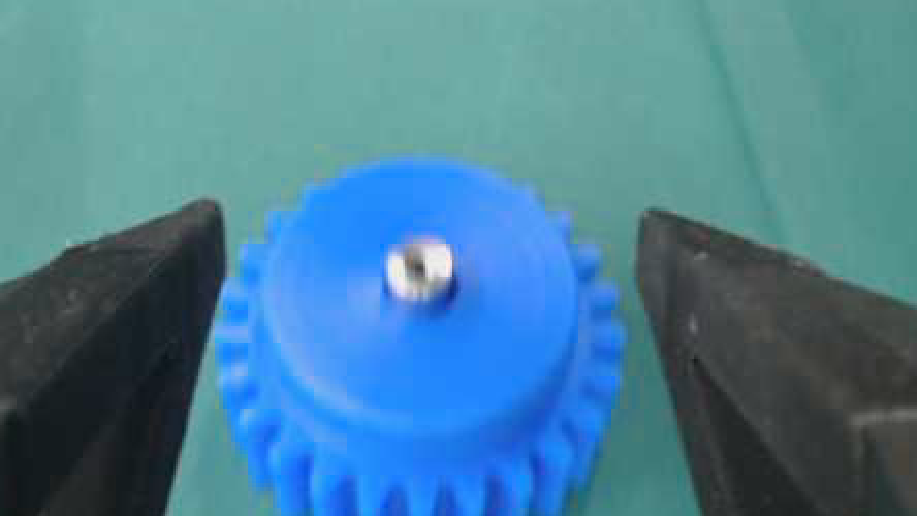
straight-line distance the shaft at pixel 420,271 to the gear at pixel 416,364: 2cm
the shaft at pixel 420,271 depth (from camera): 25cm
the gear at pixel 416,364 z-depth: 24cm
